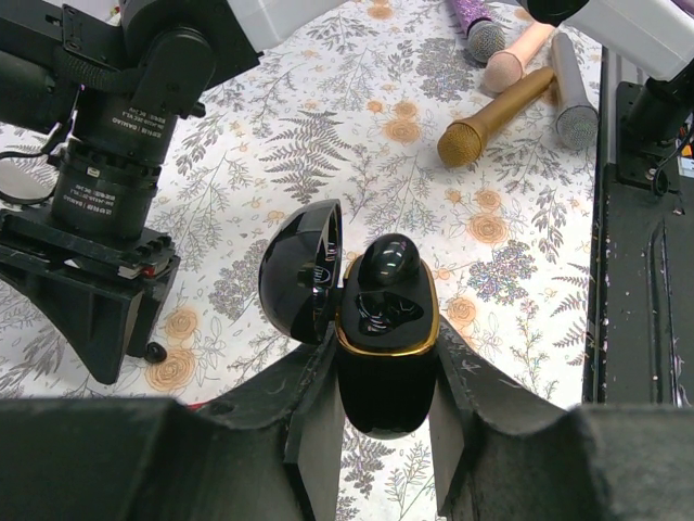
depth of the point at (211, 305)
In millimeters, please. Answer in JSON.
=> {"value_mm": 431}
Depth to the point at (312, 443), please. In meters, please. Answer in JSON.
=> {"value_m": 0.083}
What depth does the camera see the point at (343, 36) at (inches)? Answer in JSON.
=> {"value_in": 27.1}
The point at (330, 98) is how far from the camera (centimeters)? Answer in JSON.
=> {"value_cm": 60.3}
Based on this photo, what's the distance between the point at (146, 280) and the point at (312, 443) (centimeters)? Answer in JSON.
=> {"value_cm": 28.8}
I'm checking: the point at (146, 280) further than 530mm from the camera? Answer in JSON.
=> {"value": false}
